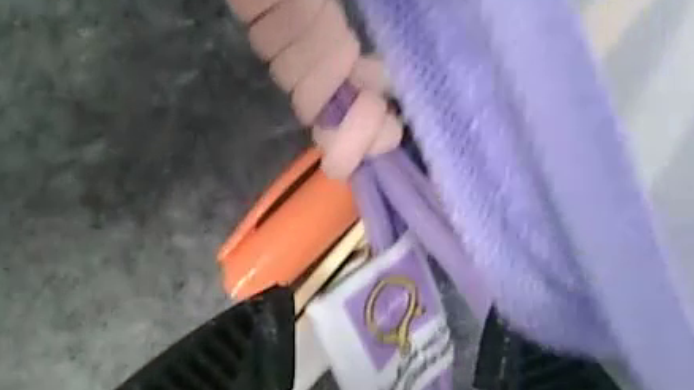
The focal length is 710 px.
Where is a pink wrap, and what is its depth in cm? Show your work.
Position in the image: (300, 26)
Edge pixels: (270, 72), (348, 26)
Size in pixels = √((348 - 270)² + (72 - 26)²) = 91 px
True size ≈ 1.6 cm
Distance from the camera = focal length × true size / size in pixels = 710 × 1.6 / 91 = 12.5 cm
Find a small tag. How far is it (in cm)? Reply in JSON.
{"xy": [387, 333], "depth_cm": 13.0}
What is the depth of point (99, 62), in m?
0.137
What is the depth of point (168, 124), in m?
0.140
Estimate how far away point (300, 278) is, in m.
0.141
